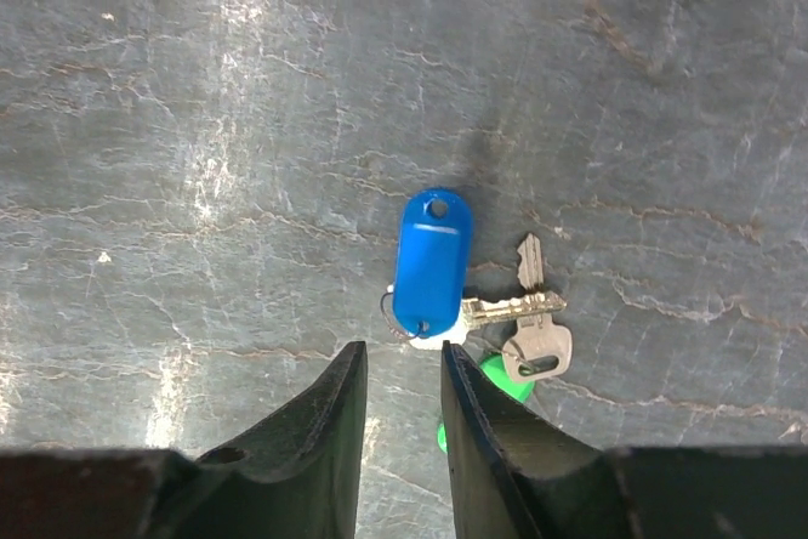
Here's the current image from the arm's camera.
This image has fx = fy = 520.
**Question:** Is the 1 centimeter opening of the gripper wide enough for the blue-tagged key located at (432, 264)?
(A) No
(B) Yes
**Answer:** A

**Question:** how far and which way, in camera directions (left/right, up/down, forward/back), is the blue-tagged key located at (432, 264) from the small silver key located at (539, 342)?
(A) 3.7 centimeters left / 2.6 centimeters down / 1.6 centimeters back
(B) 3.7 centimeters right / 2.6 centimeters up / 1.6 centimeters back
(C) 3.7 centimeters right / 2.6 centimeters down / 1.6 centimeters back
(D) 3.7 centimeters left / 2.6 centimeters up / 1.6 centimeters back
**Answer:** D

